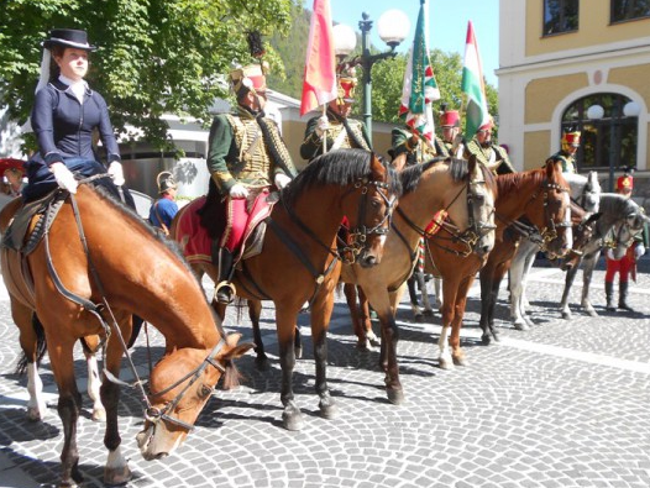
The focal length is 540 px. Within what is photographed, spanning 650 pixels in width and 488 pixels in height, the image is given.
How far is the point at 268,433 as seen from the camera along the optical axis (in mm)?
4137

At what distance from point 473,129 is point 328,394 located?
13.3 feet

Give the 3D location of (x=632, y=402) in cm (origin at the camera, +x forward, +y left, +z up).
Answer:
(462, -266, -137)

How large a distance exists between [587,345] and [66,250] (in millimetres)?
5923

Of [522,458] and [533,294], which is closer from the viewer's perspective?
[522,458]

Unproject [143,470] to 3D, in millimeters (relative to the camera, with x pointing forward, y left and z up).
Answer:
(3579, 1193, -1491)

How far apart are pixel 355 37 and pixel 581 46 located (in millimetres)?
13224

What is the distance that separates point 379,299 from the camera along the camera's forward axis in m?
4.97

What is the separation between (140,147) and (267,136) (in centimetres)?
2008

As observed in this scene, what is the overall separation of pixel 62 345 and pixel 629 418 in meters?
4.20

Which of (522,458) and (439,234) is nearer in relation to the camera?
(522,458)

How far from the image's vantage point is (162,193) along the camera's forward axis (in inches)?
341

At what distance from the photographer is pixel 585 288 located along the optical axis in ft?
28.2

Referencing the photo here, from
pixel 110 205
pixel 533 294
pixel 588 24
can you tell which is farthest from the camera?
pixel 588 24

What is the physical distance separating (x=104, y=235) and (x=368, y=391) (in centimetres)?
294

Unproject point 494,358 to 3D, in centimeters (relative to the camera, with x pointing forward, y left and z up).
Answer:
(602, -191, -129)

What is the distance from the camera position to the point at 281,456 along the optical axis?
3.75 m

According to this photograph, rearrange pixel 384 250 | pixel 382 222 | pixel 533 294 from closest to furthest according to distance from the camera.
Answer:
pixel 382 222, pixel 384 250, pixel 533 294

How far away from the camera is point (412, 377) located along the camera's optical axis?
5434mm

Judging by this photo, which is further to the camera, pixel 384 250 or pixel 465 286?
pixel 465 286

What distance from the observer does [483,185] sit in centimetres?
507

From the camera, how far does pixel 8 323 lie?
25.3 feet

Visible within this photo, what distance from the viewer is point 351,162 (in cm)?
406
